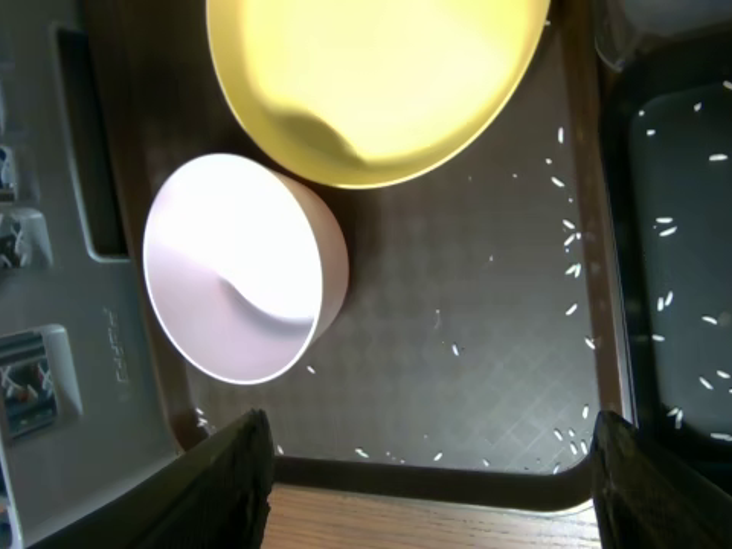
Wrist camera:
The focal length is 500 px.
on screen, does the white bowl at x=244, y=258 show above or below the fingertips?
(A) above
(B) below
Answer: A
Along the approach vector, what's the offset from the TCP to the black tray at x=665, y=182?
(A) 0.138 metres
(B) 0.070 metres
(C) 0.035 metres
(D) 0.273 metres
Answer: A
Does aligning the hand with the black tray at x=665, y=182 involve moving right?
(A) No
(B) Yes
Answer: B
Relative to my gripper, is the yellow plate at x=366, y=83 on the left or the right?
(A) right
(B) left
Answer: B
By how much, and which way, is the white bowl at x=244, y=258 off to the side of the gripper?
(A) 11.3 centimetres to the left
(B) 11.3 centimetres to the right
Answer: A
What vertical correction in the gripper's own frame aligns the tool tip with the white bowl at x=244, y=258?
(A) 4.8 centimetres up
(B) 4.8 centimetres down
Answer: B
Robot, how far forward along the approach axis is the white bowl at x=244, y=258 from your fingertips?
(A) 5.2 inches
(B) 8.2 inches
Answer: B
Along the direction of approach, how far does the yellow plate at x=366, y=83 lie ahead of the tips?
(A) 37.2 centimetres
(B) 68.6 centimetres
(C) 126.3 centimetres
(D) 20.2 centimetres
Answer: D
